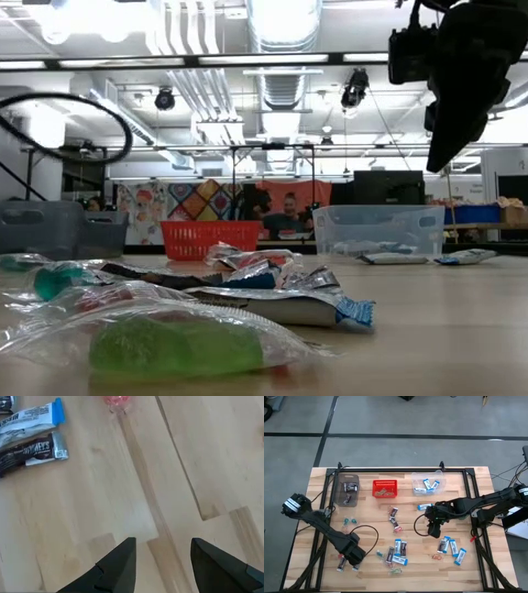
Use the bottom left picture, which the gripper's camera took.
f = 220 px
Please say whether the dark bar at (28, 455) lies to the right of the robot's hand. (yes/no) No.
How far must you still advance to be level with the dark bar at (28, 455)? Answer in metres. 0.130 metres.
